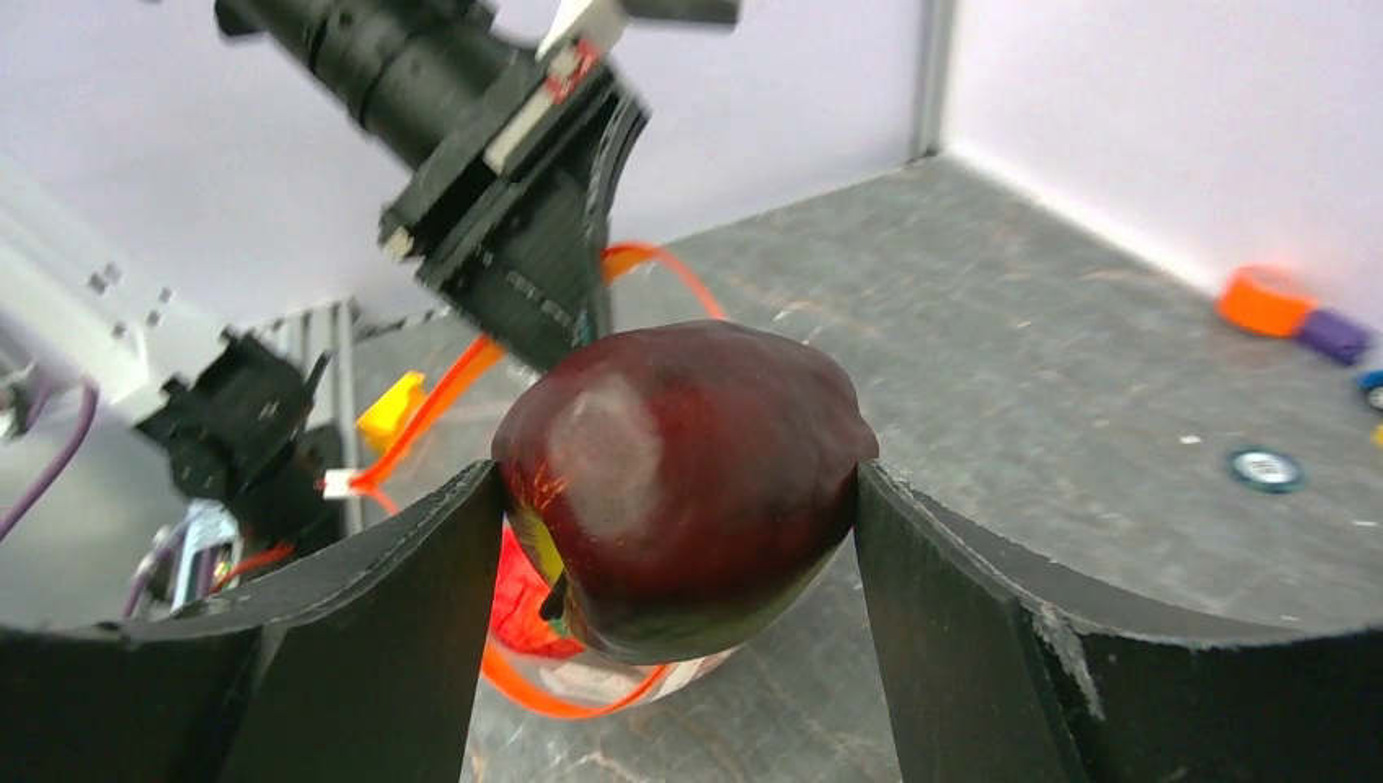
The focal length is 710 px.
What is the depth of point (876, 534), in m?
0.129
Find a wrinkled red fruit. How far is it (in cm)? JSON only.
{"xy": [679, 447], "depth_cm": 12.5}
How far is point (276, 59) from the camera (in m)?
0.602
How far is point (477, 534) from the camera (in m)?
0.123
